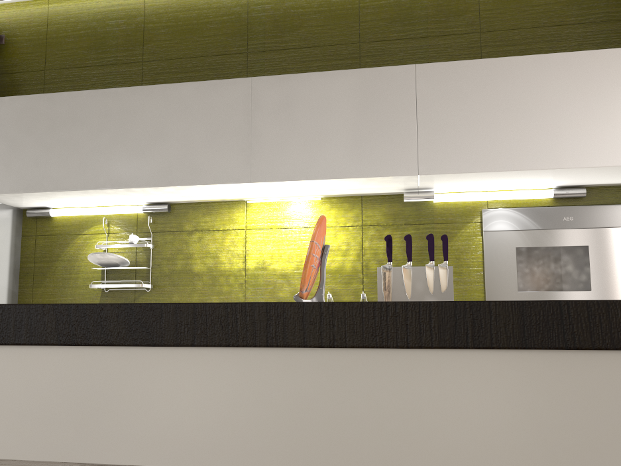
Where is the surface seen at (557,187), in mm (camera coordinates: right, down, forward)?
(1003, -185, 2397)

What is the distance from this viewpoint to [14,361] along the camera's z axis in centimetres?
75

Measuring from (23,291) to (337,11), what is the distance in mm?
1965

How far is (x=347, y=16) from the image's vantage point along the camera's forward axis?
8.77 feet

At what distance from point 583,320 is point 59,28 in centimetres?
299

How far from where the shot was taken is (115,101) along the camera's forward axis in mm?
2449

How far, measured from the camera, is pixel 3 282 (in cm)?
268

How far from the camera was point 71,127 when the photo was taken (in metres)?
2.47

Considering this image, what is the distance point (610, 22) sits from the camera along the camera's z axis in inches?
97.0

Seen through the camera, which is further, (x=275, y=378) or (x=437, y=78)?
(x=437, y=78)

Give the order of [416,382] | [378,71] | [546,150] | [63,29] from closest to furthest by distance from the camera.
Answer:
[416,382] < [546,150] < [378,71] < [63,29]

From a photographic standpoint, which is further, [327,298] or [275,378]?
[327,298]

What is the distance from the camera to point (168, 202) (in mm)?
2685

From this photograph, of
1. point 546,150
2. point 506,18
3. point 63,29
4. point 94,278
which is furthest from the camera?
point 63,29

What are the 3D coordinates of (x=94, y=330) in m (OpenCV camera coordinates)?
(-0.27, 0.12, 0.73)

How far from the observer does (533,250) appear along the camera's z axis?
2381mm

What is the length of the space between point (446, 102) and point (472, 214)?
51 cm

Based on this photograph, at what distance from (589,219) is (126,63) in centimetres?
220

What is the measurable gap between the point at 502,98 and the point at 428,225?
60 centimetres

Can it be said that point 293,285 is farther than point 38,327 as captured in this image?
Yes

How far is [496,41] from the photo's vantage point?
2.54 meters

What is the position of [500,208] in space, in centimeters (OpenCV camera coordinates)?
(78, -10, 244)

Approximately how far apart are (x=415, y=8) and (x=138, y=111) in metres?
1.29
